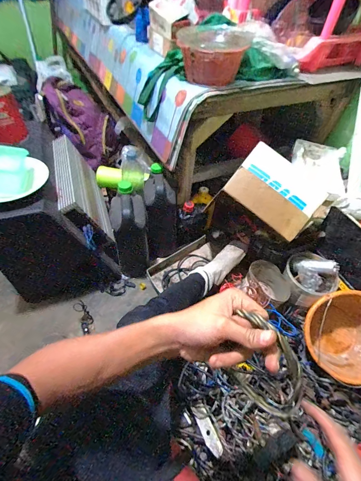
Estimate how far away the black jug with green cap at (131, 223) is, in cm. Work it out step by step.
Edge pixels: (121, 180), (138, 278)
Physical size ≈ 36.8 cm
Apparent size = √((138 − 121)² + (278 − 180)²) = 99 px
Focal length ≈ 260 px
Distance from the camera = focal length × physical size ÷ apparent size = 260 × 36.8 ÷ 99 = 96.6 cm
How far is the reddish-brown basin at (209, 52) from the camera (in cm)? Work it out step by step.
Edge pixels: (176, 44), (251, 44)
Physical size ≈ 22.0 cm
Apparent size = 251 − 176 = 75 px
Distance from the camera = focal length × physical size ÷ apparent size = 260 × 22.0 ÷ 75 = 76.3 cm
